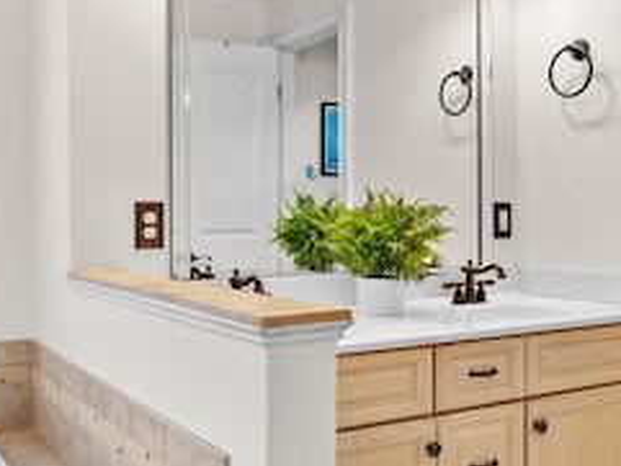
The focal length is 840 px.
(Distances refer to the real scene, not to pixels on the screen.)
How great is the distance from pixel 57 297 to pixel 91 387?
0.35 meters

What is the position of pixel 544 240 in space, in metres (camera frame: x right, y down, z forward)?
(0.79, 0.02, 2.92)

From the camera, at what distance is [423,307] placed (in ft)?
8.59

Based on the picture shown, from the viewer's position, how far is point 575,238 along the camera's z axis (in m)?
2.82

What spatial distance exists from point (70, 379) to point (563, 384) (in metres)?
1.30

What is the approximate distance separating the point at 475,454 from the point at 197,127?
111 cm

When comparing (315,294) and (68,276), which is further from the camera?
(315,294)

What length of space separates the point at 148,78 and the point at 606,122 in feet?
4.76

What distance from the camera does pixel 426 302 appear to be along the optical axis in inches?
108

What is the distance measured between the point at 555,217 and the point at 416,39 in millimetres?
763

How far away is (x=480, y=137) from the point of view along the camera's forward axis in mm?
2889

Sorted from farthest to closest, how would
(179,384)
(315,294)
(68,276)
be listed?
1. (315,294)
2. (68,276)
3. (179,384)

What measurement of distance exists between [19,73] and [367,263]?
1.19 metres

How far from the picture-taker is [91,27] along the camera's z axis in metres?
2.15

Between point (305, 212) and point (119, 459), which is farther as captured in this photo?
point (305, 212)

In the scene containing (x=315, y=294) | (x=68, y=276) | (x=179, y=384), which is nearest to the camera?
(x=179, y=384)

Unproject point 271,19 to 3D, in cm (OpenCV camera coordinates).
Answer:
(-12, -64, 243)

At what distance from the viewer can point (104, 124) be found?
2172 millimetres

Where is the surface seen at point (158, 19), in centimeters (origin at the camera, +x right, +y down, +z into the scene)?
(-42, -59, 225)

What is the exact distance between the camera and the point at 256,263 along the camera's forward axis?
2.45m

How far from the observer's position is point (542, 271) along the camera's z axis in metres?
2.91

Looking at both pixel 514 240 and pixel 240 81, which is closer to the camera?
pixel 240 81

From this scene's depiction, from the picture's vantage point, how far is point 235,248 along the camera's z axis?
241 centimetres
